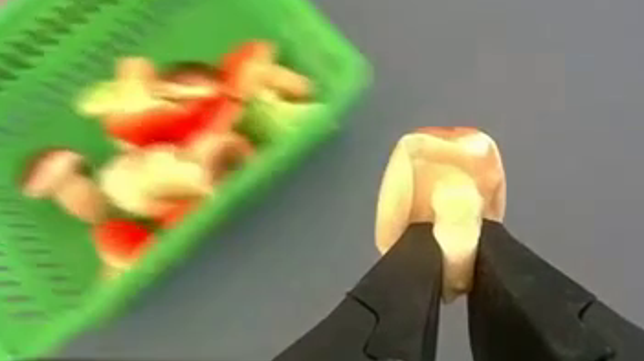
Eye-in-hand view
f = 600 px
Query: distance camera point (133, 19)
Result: The depth is 26.3 centimeters.
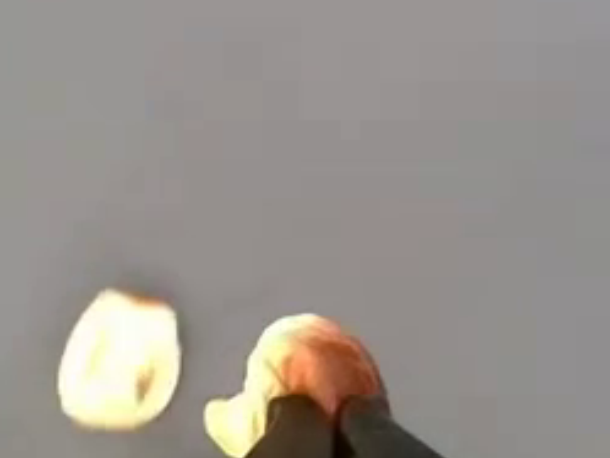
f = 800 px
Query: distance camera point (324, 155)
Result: The depth is 17.6 centimeters.
